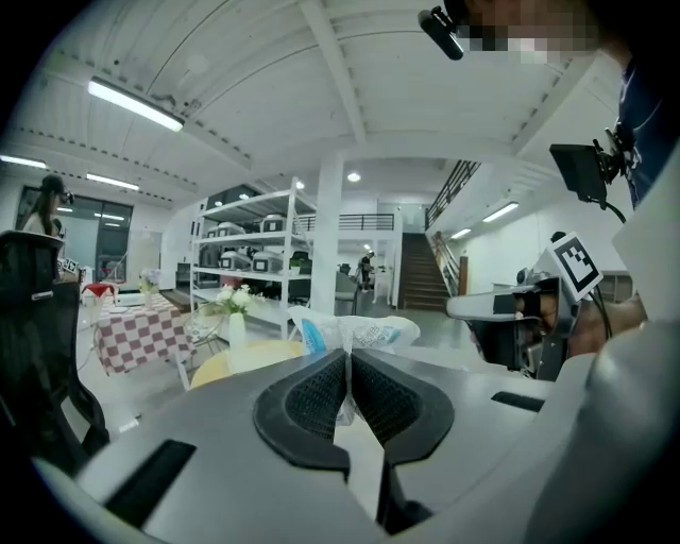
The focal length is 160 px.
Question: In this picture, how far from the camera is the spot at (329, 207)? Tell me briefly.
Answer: It's 1.8 meters away.

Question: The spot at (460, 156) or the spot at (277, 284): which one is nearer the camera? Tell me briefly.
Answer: The spot at (460, 156) sits closer.

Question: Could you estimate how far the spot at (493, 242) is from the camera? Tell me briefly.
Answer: I'd say 3.5 meters.

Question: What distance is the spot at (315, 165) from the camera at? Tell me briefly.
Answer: I'd estimate 2.1 meters.

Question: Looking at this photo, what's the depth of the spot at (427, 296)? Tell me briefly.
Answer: Close to 3.7 meters.

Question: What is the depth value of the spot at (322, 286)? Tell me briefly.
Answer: It's roughly 1.9 meters from the lens.

